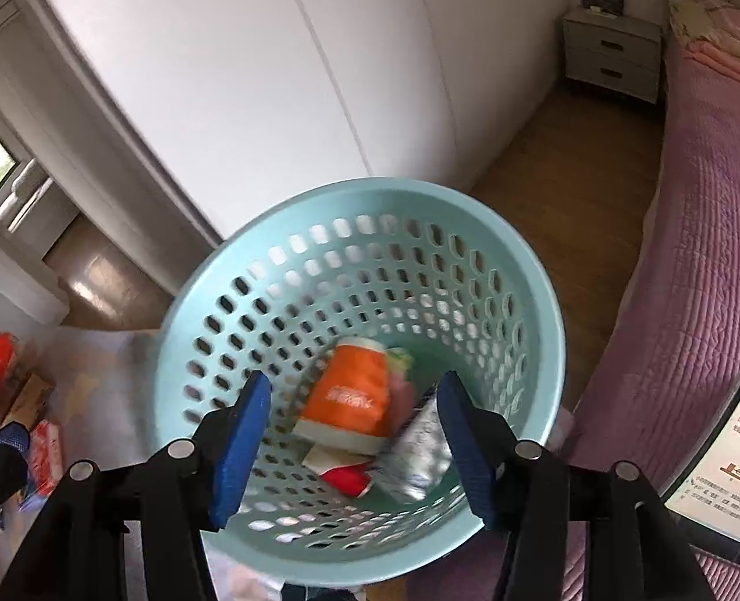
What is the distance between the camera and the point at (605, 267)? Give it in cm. 87.2 centimetres.
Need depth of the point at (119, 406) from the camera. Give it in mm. 228 millimetres.
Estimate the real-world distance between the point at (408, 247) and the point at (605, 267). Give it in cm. 88.2 centimetres.
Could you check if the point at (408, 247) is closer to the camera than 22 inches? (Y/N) Y.
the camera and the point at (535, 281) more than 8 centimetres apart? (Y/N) Y.
